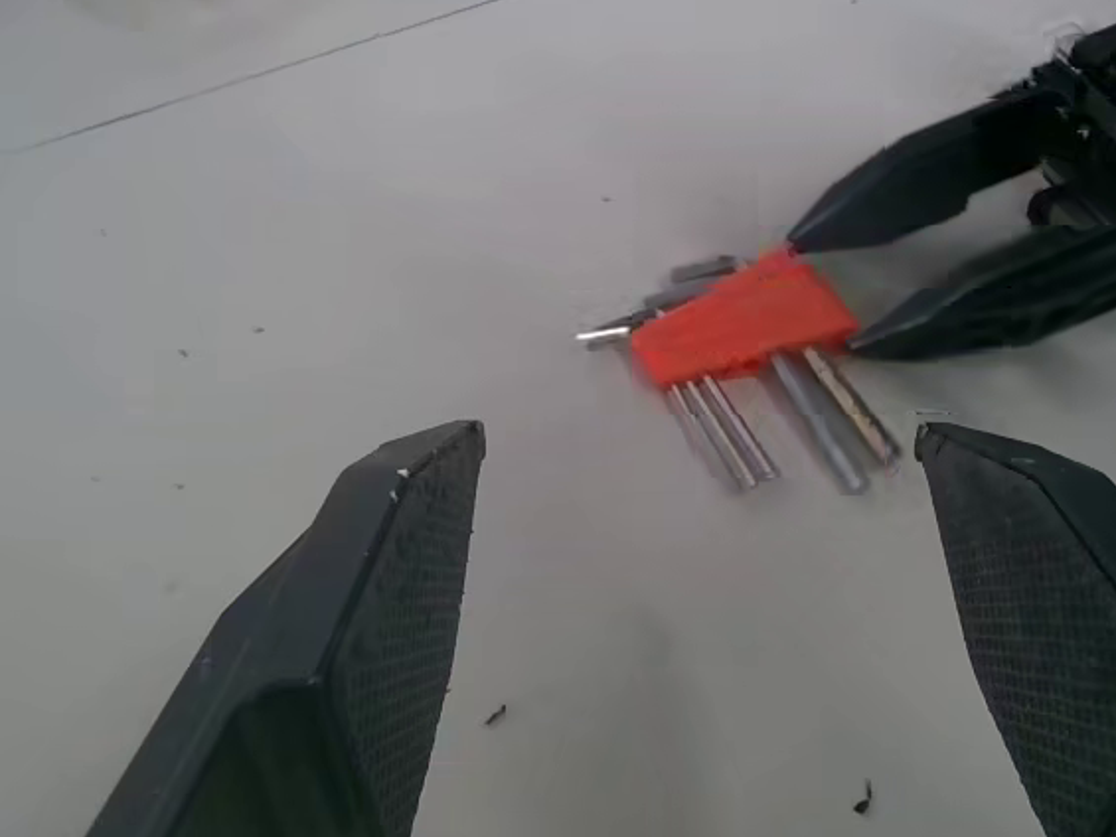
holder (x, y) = (745, 324)
